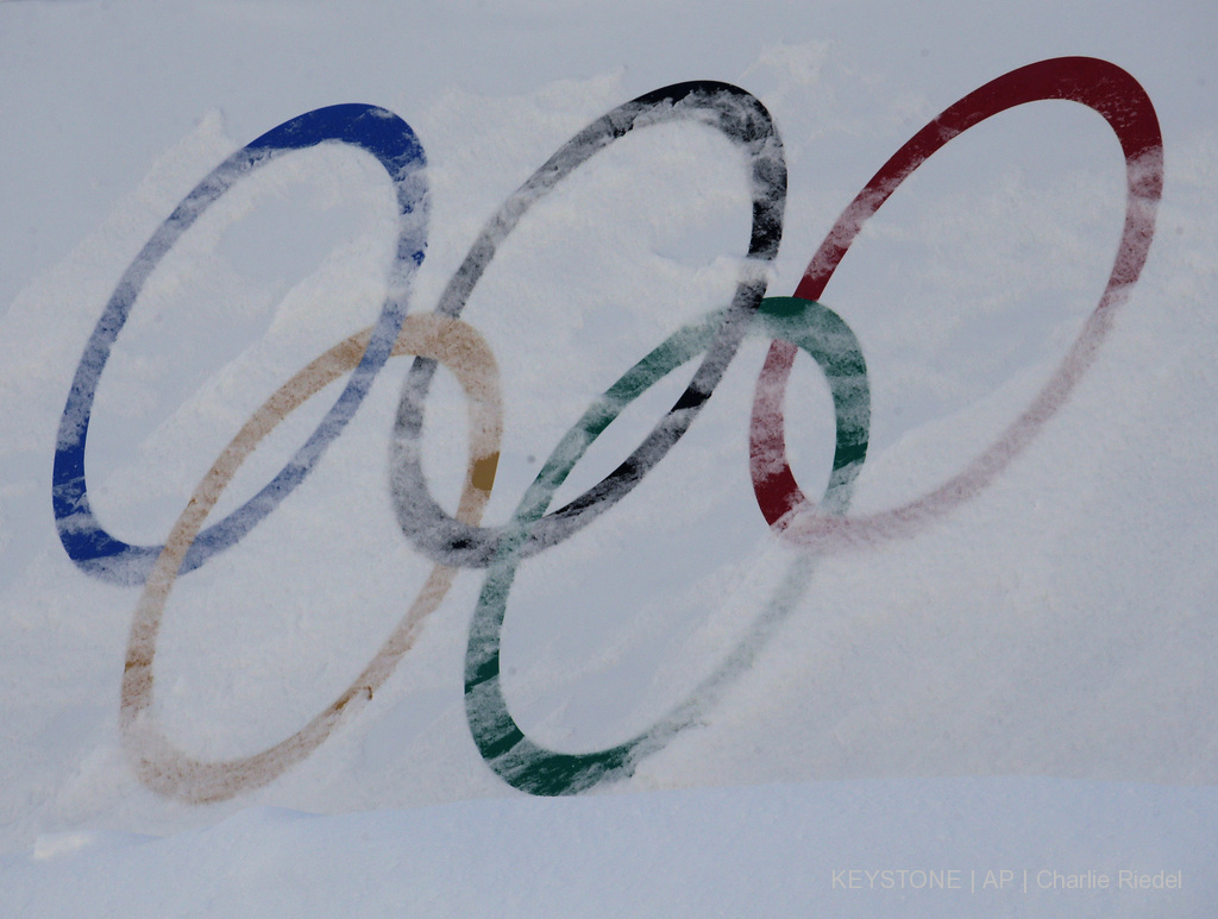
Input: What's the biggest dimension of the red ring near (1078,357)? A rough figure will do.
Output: 5 feet
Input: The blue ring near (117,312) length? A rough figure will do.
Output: 5 feet
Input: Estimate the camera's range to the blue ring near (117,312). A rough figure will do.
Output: 13 feet
